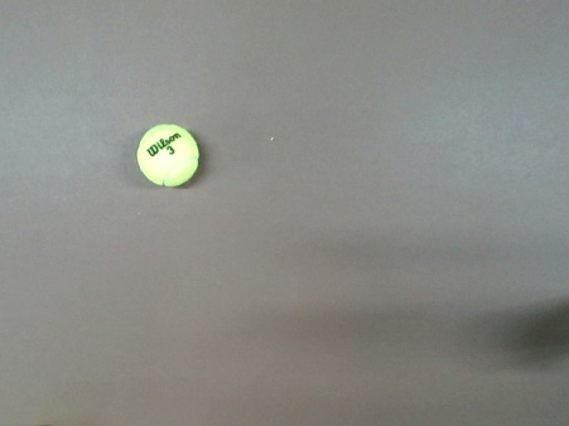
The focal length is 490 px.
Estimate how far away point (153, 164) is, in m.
0.535
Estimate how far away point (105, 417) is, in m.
0.654
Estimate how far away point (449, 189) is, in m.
0.594
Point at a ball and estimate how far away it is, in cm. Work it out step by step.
Location: (168, 148)
Edge pixels: (138, 155), (198, 155)
Size in pixels = 198 − 138 = 60 px
Real size ≈ 6.6 cm
Depth = focal length × real size ÷ size in pixels = 490 × 6.6 ÷ 60 = 53.9 cm
